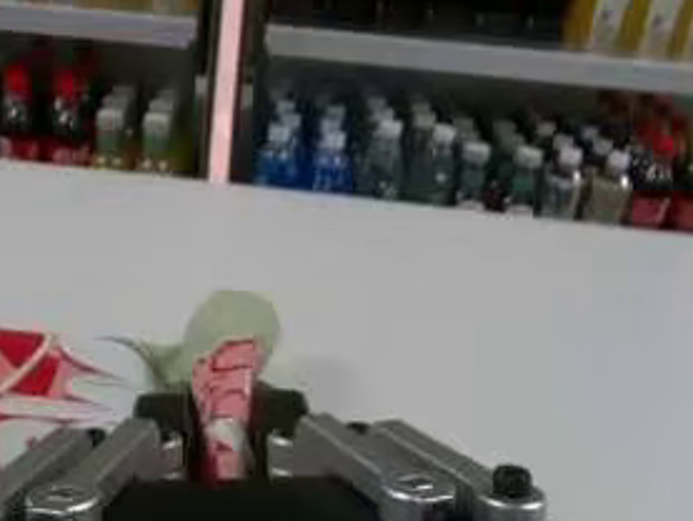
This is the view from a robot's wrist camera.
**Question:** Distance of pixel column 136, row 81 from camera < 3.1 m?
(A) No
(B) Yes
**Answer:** B

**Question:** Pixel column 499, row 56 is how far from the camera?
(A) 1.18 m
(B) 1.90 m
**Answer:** A

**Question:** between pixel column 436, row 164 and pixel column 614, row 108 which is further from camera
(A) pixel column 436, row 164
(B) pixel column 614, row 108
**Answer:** B

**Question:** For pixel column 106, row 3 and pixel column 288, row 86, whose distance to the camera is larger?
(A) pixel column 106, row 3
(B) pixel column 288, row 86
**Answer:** B

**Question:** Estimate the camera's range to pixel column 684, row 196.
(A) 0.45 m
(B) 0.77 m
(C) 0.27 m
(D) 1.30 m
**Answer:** D

